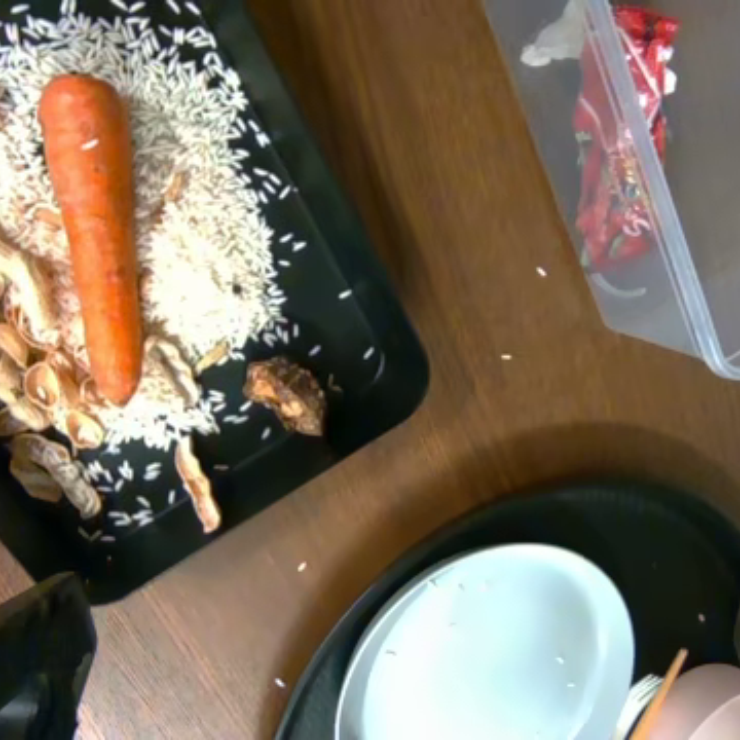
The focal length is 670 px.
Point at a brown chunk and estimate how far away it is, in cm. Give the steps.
Pixel: (284, 389)
Edges: (251, 364), (323, 419)
Apparent size = √((323 − 251)² + (419 − 364)²) = 91 px
Real size ≈ 4.2 cm
Distance = focal length × real size / apparent size = 670 × 4.2 / 91 = 30.9 cm
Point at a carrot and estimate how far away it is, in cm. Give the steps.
Pixel: (83, 112)
Edges: (77, 75), (130, 397)
Apparent size = √((130 − 77)² + (397 − 75)²) = 326 px
Real size ≈ 12.8 cm
Distance = focal length × real size / apparent size = 670 × 12.8 / 326 = 26.3 cm
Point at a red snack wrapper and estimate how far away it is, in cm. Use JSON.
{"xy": [613, 223], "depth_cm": 30.8}
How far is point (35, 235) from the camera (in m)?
0.269
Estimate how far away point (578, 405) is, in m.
0.386
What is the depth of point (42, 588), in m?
0.085
